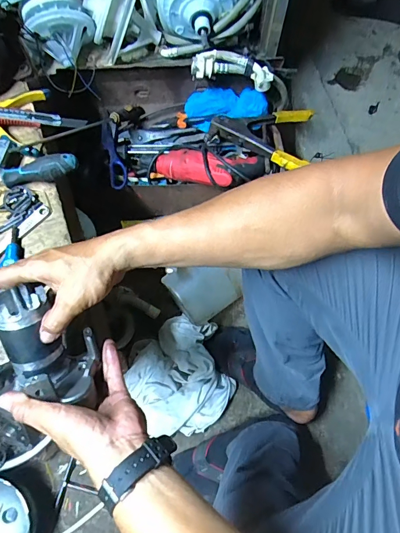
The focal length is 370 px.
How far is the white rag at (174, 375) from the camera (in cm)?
75.0
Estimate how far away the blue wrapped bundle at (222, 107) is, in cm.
82.1
